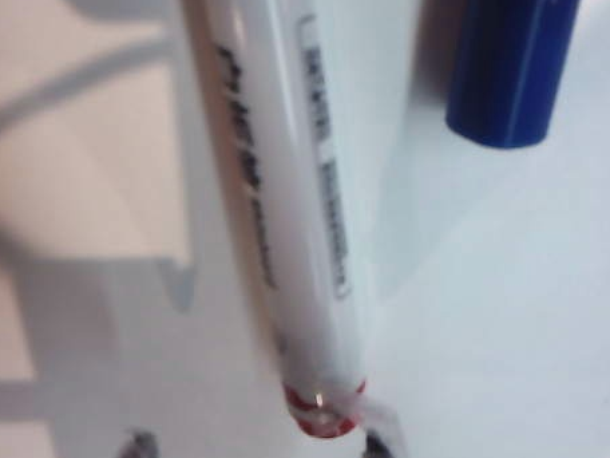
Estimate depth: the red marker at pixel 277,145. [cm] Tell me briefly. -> Around 9.1 cm.
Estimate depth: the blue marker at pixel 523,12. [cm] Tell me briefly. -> Around 8.1 cm.
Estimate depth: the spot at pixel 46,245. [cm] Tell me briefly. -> Around 11.3 cm.
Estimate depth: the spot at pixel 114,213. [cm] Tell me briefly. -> Around 11.0 cm.
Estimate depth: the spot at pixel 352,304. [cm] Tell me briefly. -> Around 11.1 cm.
